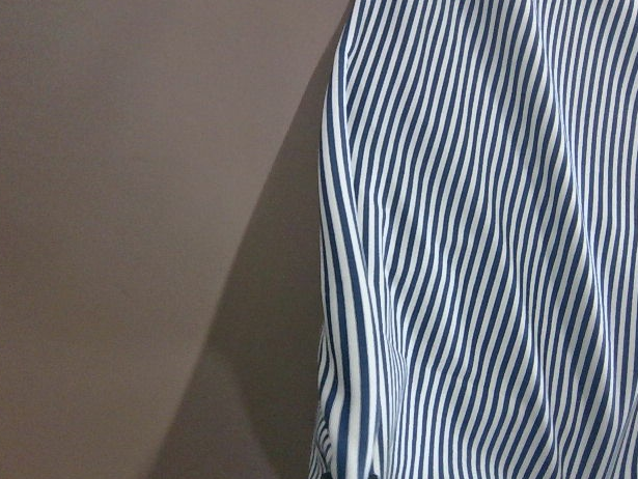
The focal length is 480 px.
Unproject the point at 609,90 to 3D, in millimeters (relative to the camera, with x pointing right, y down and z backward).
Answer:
(193, -99, -321)

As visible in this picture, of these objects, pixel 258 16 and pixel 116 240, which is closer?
pixel 116 240

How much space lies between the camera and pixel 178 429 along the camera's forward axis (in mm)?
228

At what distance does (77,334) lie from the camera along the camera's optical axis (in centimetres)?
22.6

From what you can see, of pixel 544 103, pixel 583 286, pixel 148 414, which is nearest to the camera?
pixel 148 414

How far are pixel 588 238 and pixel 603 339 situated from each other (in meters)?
0.064

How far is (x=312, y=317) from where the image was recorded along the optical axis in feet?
0.813

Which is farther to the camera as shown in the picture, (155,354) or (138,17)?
(138,17)

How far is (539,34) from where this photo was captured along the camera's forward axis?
30.1cm

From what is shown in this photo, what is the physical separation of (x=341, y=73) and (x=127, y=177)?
0.427ft

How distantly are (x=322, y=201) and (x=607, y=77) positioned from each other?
0.748 ft

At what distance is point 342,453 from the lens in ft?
0.487

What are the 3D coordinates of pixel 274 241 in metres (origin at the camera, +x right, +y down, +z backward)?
(-0.023, 0.001, -0.250)

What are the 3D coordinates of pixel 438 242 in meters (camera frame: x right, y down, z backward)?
(0.071, 0.002, -0.286)

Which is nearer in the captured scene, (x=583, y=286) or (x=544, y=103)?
(x=583, y=286)

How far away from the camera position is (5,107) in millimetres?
234

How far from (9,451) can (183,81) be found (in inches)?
7.65

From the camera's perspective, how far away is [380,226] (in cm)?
28.0

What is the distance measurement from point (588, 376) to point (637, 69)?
210mm

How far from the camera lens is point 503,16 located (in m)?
0.298

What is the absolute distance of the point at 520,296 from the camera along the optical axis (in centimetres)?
28.0

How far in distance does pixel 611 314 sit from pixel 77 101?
0.312m

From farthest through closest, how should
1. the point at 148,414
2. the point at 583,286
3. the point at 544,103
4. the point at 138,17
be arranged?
1. the point at 544,103
2. the point at 583,286
3. the point at 138,17
4. the point at 148,414
